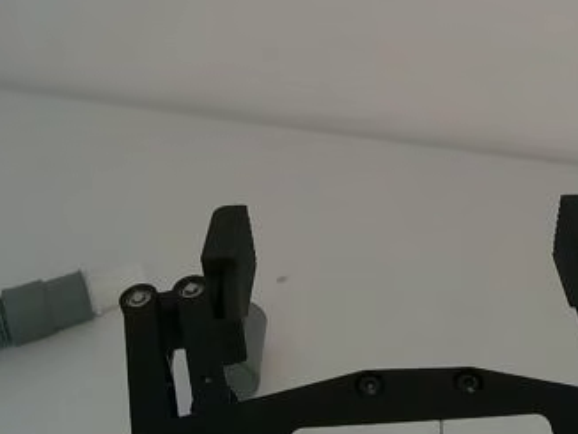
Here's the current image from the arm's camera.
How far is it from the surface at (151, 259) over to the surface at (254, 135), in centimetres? ~13.2 centimetres
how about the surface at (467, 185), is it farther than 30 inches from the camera no
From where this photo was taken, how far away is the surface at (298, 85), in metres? ~0.478 metres
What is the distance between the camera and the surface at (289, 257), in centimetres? ~38.1 centimetres
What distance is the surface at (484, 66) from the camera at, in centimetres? ~42.4 centimetres
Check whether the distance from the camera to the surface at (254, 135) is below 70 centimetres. yes
